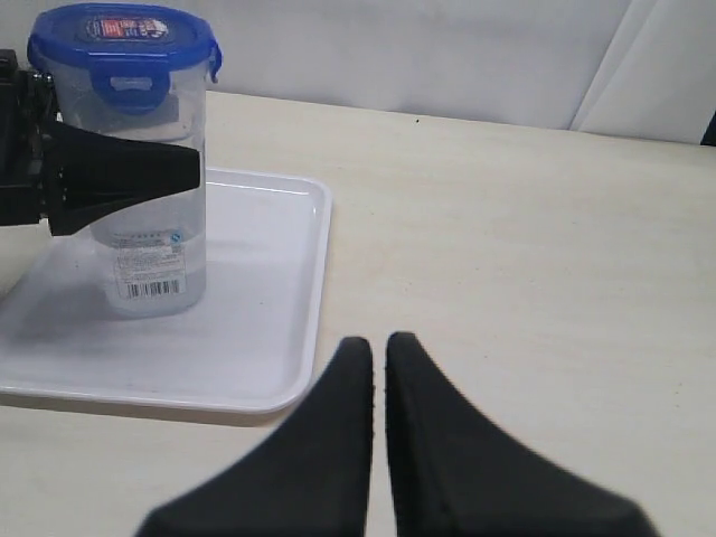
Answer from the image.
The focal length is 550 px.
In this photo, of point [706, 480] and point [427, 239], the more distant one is point [427, 239].
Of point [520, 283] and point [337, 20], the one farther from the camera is point [337, 20].
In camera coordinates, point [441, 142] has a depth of 644 millimeters.
